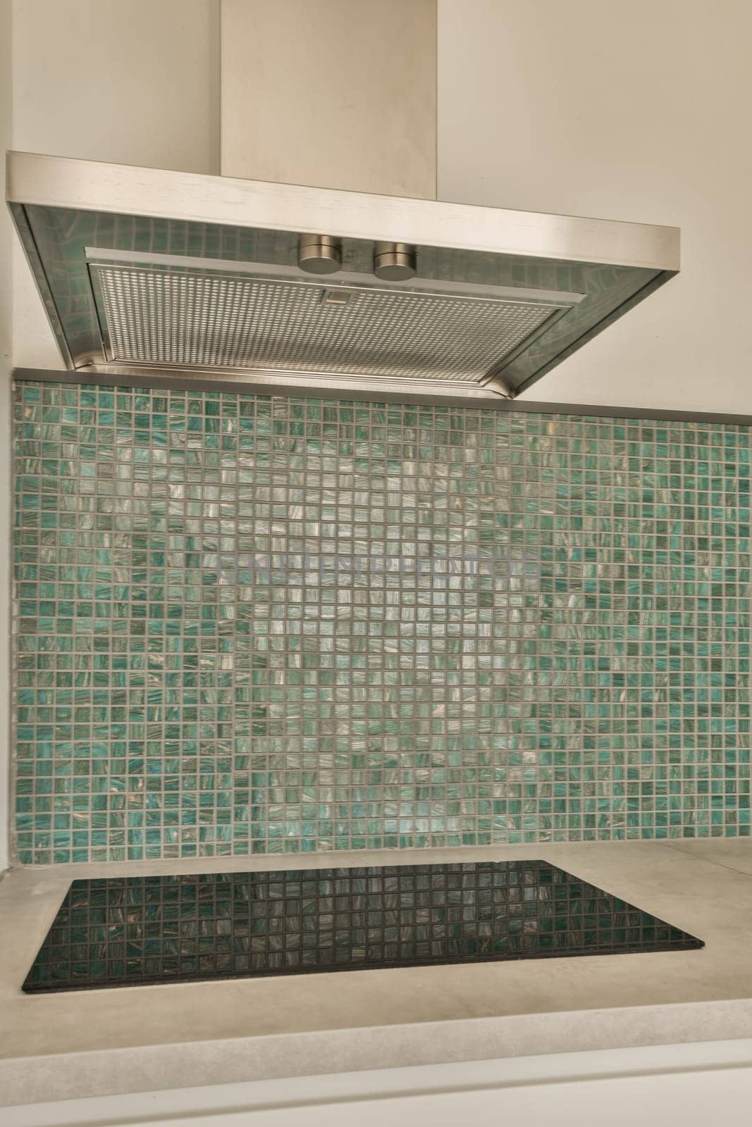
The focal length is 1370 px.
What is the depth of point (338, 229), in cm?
124.6
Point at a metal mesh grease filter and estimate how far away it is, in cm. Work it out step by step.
Pixel: (308, 325)
Edges: (105, 315), (555, 315)
Span in pixels = 555 - 105 = 450 px
Real span ≈ 48.0 cm
Depth = focal length * real span / span in pixels = 1370 * 48.0 / 450 = 146.1 cm
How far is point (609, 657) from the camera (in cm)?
172.5
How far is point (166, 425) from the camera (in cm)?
160.9
